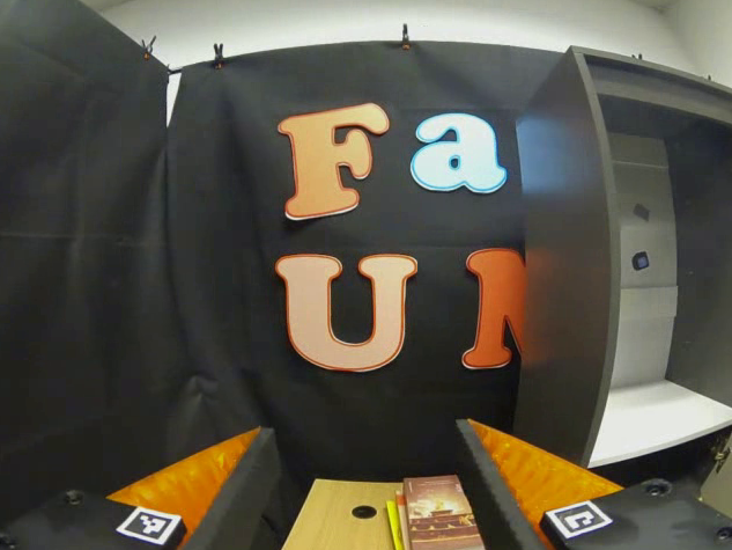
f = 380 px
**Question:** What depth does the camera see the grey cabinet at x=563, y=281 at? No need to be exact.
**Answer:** 54 centimetres

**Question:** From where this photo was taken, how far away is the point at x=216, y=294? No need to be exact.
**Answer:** 93 centimetres

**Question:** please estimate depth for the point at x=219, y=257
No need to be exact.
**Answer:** 95 centimetres

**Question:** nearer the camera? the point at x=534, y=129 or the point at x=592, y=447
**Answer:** the point at x=592, y=447

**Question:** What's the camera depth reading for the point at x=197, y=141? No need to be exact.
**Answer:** 92 centimetres

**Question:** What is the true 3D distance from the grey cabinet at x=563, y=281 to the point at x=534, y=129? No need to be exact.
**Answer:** 34 centimetres

